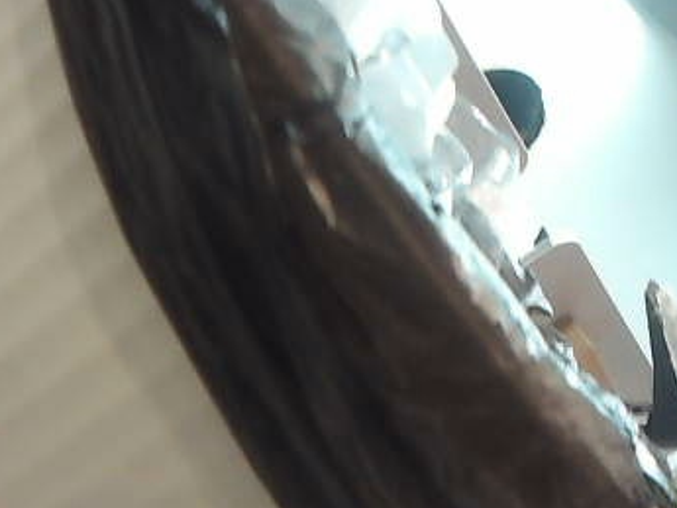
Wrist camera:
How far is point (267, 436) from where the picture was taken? 14.8 cm.
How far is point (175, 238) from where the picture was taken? 13.9 cm.
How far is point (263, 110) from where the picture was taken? 13.7 cm.
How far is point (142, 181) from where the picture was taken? 13.9 cm.
